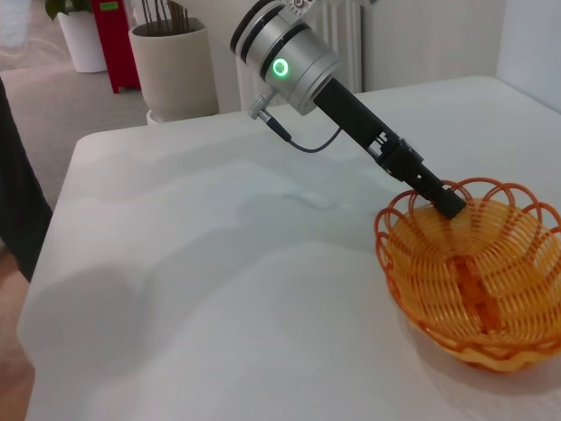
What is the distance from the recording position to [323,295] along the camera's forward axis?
413 millimetres

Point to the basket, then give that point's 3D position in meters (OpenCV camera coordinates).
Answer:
[478,282], at (0.144, 0.052, 0.398)

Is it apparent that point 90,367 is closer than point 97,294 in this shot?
Yes

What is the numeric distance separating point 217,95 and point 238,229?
171.7 cm

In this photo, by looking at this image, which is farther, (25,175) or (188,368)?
(25,175)

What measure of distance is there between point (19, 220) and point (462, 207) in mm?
1023

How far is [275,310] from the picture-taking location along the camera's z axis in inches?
15.86

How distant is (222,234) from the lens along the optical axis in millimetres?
501

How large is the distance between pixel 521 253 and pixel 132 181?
1.330ft

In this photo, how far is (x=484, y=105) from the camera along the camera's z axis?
70.6 centimetres

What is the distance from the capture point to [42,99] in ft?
10.532

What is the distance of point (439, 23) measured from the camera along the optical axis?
1274 mm

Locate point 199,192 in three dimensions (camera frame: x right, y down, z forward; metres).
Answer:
(-0.085, -0.019, 0.576)

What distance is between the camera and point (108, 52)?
123.63 inches

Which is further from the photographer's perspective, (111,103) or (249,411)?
(111,103)

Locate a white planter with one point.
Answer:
(170, 65)

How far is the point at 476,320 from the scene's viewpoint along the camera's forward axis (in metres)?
0.367

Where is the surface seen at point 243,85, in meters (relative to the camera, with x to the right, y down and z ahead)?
(-0.133, -0.453, 1.991)

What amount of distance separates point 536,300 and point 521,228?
0.200 feet
